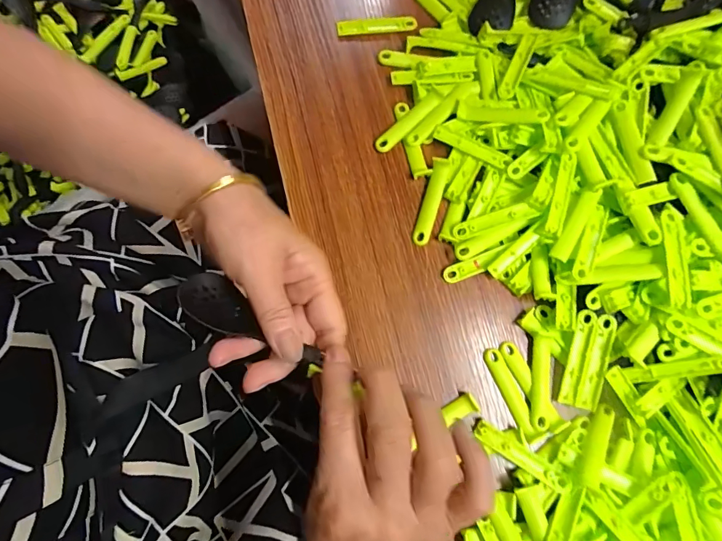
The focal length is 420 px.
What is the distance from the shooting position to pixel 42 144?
274mm

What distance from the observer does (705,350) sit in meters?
0.307

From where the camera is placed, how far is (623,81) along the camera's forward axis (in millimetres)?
357

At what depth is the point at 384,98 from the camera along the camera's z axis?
15.33 inches

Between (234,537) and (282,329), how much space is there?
0.289m

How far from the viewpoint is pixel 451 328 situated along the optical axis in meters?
0.356

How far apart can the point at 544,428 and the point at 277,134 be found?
0.332 metres

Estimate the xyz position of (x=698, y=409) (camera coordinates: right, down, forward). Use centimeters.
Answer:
(25.3, 10.4, 31.8)

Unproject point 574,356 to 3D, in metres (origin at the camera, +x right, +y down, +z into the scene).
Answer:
(0.171, 0.069, 0.339)

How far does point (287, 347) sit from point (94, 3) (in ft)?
2.513

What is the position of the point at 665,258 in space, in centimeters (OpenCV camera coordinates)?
(23.3, -0.9, 32.5)

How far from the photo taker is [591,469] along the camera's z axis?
1.031ft

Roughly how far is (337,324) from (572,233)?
208mm

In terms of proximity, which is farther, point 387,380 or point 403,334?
point 403,334

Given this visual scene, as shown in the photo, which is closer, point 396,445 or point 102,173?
point 396,445

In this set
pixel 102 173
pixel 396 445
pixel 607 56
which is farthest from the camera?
pixel 607 56

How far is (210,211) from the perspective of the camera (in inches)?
10.22

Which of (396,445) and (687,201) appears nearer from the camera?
(396,445)

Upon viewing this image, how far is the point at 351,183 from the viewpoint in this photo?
0.372 meters

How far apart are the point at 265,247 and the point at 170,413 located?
0.696 feet

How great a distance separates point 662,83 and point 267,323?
0.378m

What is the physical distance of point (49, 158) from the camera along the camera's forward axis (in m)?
0.281

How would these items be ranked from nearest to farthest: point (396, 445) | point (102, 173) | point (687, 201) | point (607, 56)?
point (396, 445)
point (102, 173)
point (687, 201)
point (607, 56)
